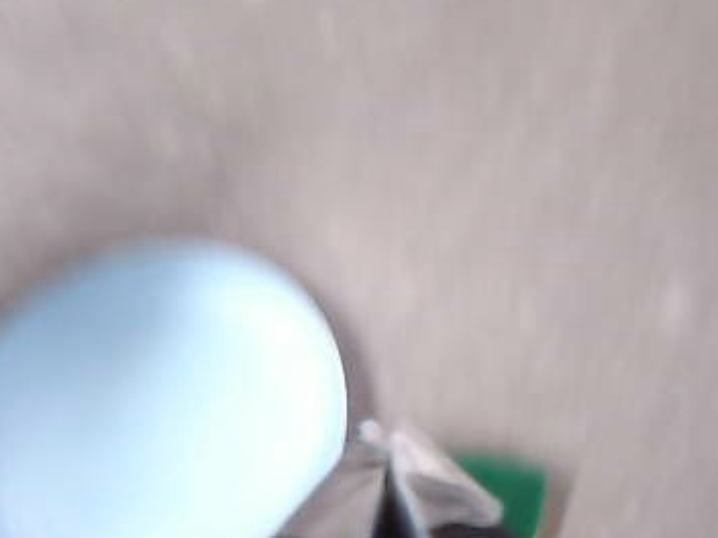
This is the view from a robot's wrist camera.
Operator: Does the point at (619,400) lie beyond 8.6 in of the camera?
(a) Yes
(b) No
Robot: a
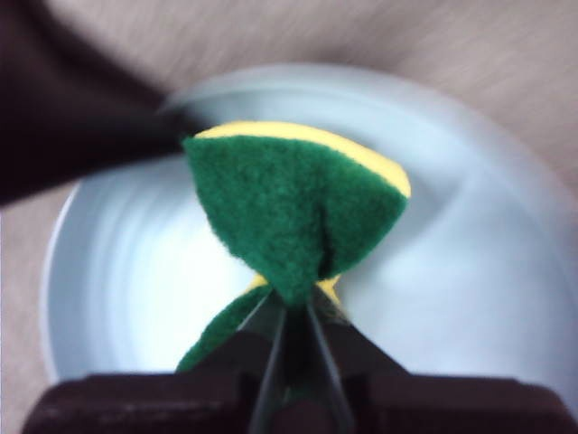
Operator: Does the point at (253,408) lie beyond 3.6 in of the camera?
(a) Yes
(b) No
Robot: b
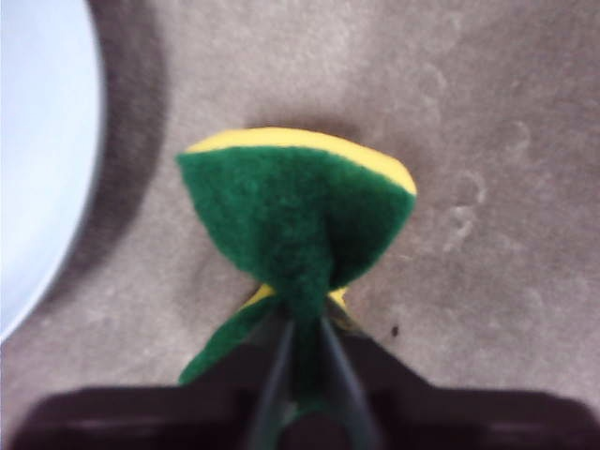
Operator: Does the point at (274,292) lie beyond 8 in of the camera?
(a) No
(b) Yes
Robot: a
